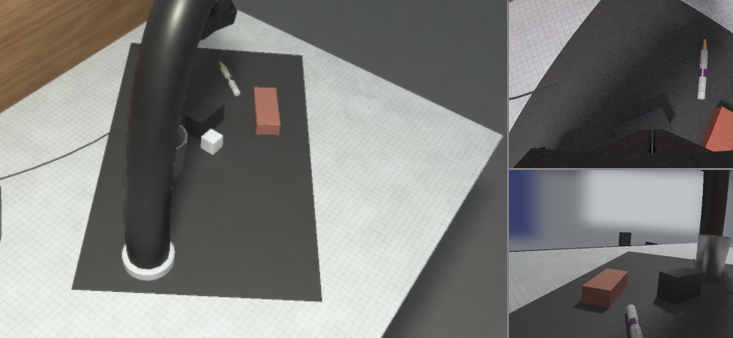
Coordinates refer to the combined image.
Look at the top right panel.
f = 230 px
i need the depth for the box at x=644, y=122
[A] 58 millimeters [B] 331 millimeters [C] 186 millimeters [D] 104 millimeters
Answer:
[B] 331 millimeters
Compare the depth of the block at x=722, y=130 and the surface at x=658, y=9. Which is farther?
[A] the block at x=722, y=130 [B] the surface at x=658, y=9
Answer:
[B] the surface at x=658, y=9
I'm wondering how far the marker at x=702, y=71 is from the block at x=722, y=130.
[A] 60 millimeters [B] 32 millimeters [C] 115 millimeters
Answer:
[C] 115 millimeters
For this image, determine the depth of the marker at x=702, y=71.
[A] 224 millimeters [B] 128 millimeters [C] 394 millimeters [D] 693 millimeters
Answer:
[C] 394 millimeters
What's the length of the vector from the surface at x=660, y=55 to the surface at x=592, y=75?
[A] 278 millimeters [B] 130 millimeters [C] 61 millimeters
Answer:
[B] 130 millimeters
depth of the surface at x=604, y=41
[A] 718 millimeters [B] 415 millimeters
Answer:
[B] 415 millimeters
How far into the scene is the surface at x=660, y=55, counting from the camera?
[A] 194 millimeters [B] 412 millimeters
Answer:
[B] 412 millimeters
